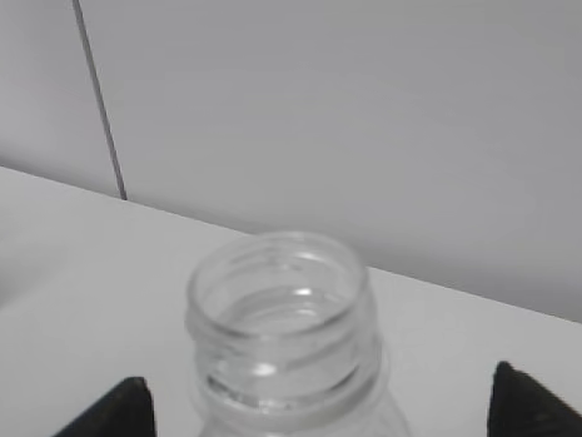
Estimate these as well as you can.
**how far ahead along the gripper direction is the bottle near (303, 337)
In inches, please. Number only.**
8

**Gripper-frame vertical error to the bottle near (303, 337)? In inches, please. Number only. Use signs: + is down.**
4

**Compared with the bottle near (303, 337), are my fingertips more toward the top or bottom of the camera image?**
bottom

